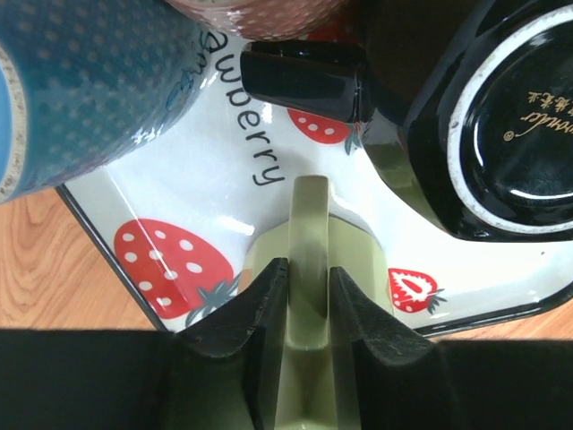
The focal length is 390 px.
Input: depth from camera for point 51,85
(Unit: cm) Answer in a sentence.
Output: Point 51,85 appears at a camera distance of 8.9 cm.
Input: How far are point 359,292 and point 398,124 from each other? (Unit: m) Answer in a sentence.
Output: The Euclidean distance from point 359,292 to point 398,124 measures 0.048 m.
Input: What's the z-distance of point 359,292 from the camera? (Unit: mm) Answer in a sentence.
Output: Along the camera's viewing axis, point 359,292 is 107 mm out.
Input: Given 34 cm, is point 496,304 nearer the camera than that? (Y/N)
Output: Y
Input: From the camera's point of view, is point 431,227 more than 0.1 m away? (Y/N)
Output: Y
